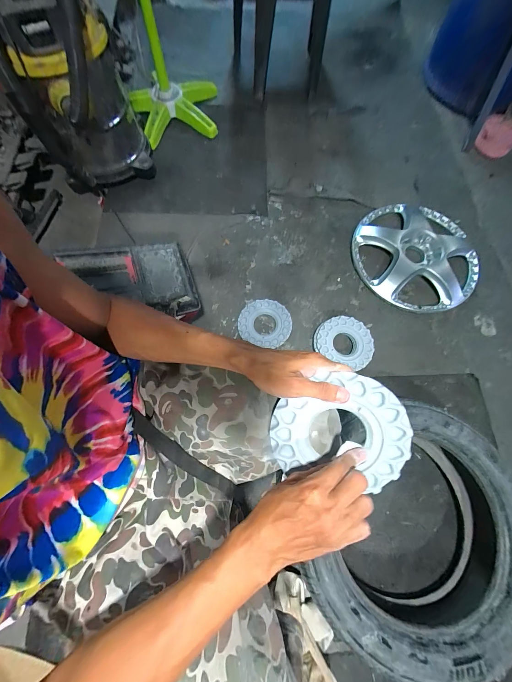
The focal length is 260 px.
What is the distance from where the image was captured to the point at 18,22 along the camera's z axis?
638mm

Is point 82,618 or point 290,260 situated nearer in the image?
point 82,618

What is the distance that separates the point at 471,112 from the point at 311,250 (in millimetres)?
1066

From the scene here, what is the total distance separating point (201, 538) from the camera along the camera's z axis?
1.252 feet

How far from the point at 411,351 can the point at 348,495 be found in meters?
0.718

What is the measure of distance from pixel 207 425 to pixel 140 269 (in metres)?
0.451

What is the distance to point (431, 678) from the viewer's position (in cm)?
46.4

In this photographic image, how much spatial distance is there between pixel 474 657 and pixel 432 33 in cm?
210.9

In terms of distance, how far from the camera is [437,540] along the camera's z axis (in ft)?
2.228

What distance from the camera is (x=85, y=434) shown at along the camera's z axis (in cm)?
32.3

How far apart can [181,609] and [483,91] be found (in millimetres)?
1868

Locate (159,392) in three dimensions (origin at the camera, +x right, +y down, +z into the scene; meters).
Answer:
(-0.134, 0.071, 0.366)

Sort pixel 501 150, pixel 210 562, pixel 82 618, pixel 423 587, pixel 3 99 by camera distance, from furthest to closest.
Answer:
pixel 501 150, pixel 3 99, pixel 423 587, pixel 82 618, pixel 210 562

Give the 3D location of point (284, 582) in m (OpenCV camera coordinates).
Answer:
(0.064, 0.549, 0.599)

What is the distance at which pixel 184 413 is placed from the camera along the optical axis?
0.367 meters

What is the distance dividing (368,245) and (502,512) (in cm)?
80.8

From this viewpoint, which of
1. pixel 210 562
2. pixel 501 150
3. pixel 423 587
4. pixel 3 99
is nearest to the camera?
pixel 210 562

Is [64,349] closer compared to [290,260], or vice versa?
[64,349]

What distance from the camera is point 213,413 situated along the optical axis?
360mm

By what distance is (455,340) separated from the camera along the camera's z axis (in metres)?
0.859

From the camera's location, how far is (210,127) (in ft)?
3.772

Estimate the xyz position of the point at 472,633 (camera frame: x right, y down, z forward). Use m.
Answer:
(0.409, 0.553, 0.498)
